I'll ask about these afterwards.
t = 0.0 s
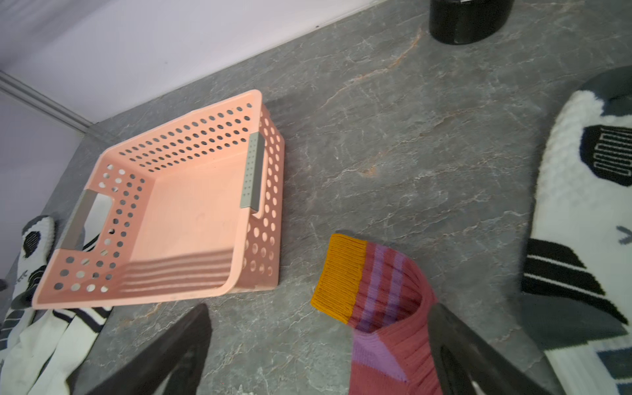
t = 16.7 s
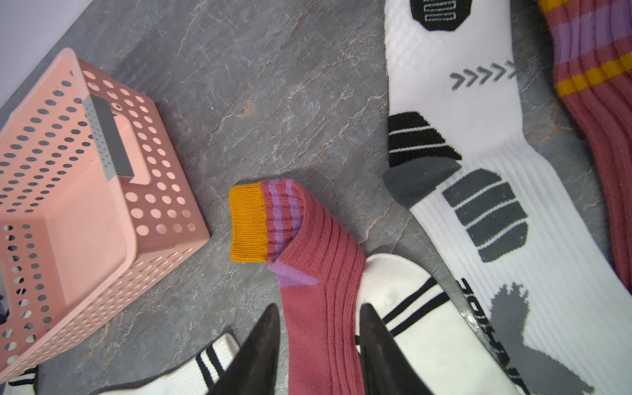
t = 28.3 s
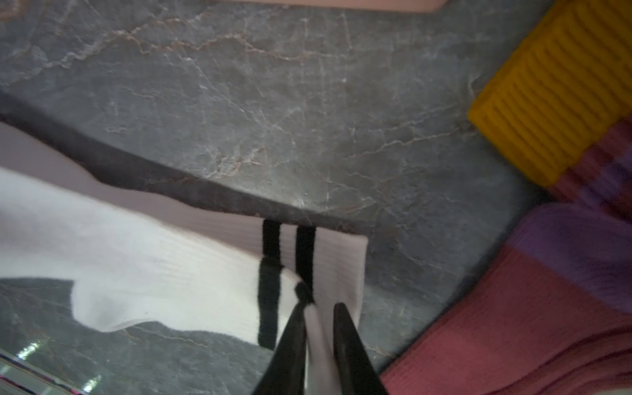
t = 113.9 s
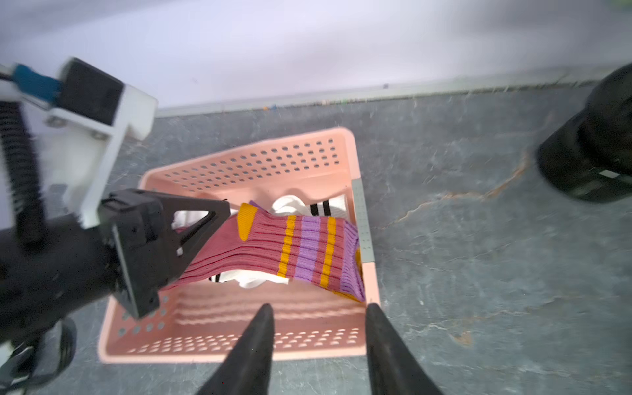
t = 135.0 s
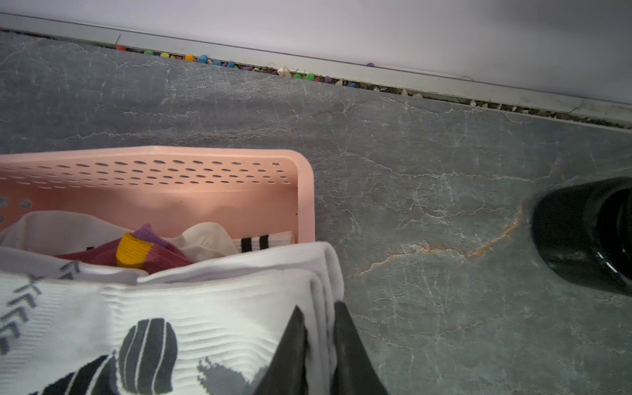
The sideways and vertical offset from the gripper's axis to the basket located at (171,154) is 10.7 cm to the left and 3.9 cm up.
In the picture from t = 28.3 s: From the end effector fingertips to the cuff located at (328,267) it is 2.3 cm.
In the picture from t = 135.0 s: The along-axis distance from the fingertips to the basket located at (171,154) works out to 9.1 cm.
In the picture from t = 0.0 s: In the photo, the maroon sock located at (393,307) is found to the right of the gripper.
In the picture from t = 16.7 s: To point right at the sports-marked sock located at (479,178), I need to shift 11.0 cm to the right and 2.7 cm up.
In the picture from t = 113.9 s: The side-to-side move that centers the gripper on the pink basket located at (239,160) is 10.8 cm to the left.
